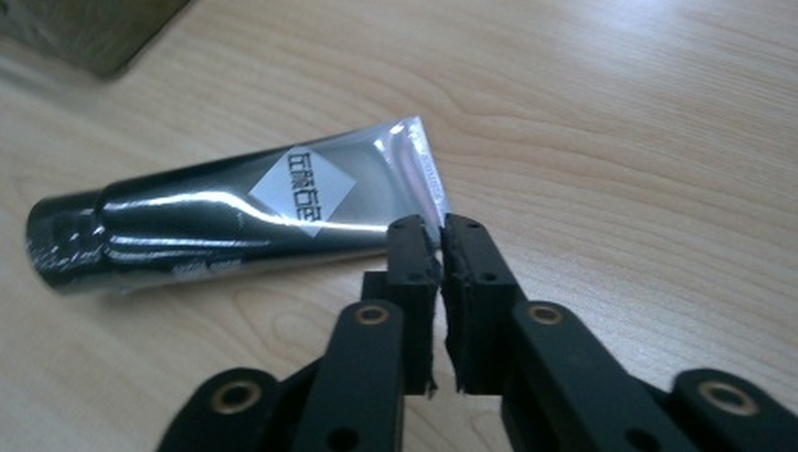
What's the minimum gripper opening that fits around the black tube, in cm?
about 4.3 cm

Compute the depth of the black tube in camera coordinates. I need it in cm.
about 14.6 cm

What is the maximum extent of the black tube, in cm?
about 14.7 cm

